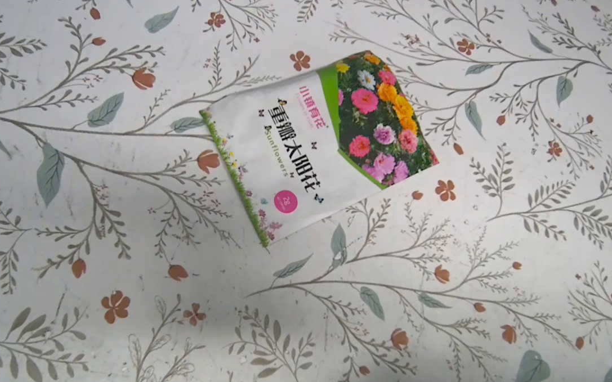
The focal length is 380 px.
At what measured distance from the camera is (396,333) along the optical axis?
0.778 ft

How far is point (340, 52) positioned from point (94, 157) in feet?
0.654

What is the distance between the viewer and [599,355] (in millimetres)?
264

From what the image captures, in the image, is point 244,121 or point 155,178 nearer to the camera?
point 155,178

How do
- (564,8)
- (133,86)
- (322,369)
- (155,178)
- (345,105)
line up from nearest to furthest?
(322,369) → (155,178) → (133,86) → (345,105) → (564,8)

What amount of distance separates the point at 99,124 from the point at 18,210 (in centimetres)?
7.2

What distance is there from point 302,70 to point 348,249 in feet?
0.448

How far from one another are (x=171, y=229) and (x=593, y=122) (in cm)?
35.2

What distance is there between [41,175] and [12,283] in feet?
0.213

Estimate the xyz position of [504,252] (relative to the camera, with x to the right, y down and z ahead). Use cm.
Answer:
(13.9, 4.3, 28.0)

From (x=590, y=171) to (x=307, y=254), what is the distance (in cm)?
24.4

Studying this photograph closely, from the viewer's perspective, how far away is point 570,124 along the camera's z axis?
34.4 centimetres

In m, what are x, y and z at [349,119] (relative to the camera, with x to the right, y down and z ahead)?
(0.030, -0.047, 0.291)

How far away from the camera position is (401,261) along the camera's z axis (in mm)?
259

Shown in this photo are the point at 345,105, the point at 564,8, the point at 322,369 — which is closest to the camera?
the point at 322,369

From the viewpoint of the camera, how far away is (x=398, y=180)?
28.1cm

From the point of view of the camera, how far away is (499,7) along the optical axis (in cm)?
38.2

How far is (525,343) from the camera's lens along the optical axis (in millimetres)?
255

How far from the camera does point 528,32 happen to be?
377mm

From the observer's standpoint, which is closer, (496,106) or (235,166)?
(235,166)

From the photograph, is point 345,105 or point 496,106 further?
point 496,106

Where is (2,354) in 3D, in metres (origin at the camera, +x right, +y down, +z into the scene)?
(-0.165, 0.083, 0.181)

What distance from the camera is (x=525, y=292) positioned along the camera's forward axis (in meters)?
0.270
